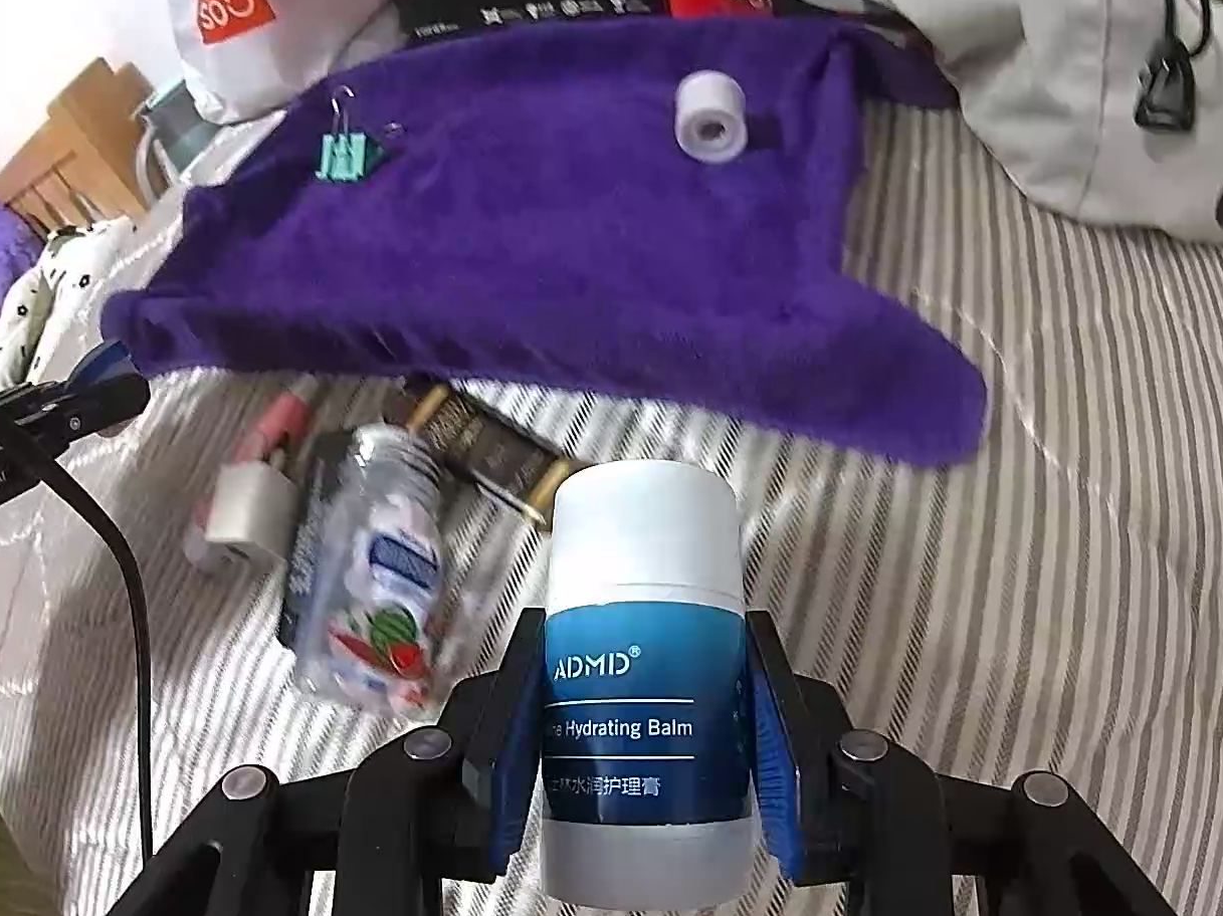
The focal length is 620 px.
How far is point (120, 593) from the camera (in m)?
0.197
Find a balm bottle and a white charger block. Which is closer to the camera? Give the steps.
Balm bottle: at (646, 713), depth ≈ 8.6 cm
White charger block: at (256, 499), depth ≈ 17.6 cm
Compare the depths: 8.6 < 17.6
Closer to the camera: balm bottle
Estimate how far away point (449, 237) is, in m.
0.243
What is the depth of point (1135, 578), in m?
0.139
